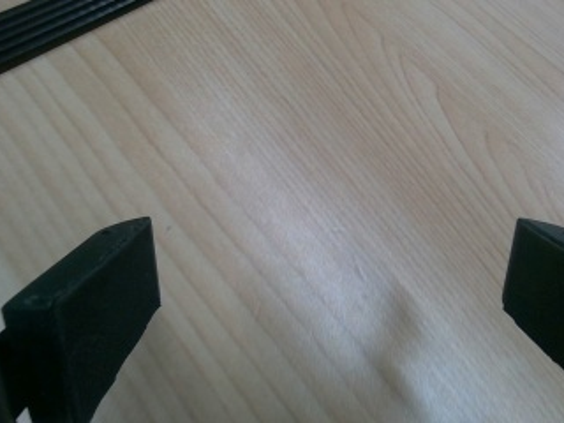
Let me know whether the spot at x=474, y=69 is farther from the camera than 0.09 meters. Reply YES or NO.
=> YES
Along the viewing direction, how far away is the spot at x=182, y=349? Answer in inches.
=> Around 4.9 inches.
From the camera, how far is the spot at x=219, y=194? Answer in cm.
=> The depth is 14.4 centimeters.
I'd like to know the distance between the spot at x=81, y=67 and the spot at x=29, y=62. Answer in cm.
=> Just about 2.2 centimeters.
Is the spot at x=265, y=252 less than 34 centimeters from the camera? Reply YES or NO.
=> YES
